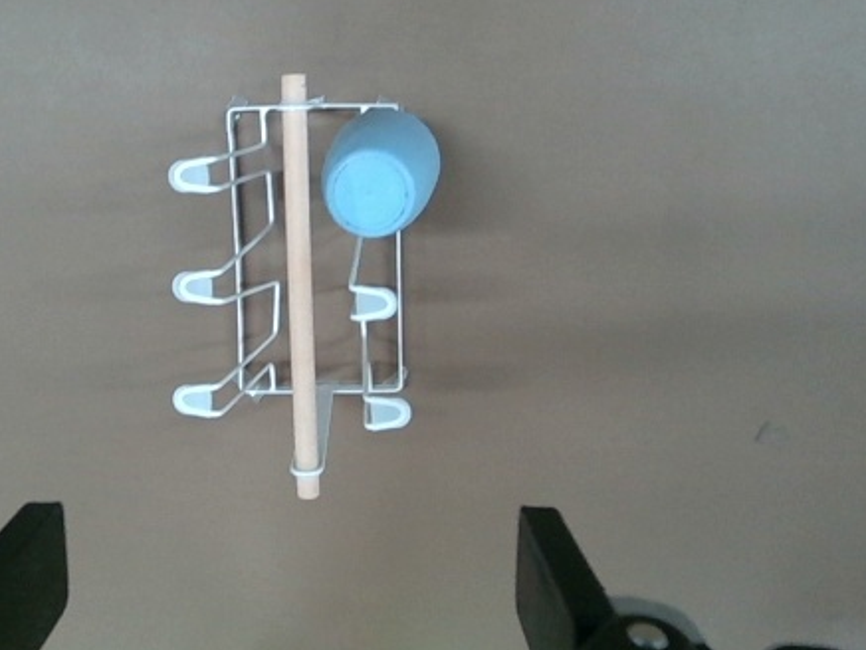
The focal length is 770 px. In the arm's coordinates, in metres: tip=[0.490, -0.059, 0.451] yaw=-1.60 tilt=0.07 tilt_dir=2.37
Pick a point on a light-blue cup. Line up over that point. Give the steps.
Light-blue cup: pixel (383, 155)
Spot straight below the gripper: (352, 262)
Offset right in the image ≈ 0.024 m
Offset up in the image ≈ 0.083 m
Image right, in the arm's axes = (cos(yaw), sin(yaw)) = (cos(-1.60), sin(-1.60)) = (-0.029, -1.000)
Image up, in the arm's axes = (-sin(yaw), cos(yaw)) = (1.000, -0.029)
Move = offset right * image right + offset up * image up = 0.024 * (-0.029, -1.000) + 0.083 * (1.000, -0.029) = (0.082, -0.026) m
New position = tip + move = (0.490, -0.059) + (0.082, -0.026) = (0.572, -0.085) m
Length of the move = sqrt(0.082^2 + (-0.026)^2) = 0.086 m
Lined up before moving (within 0.02 m)? 0.086 >= 0.02, so no
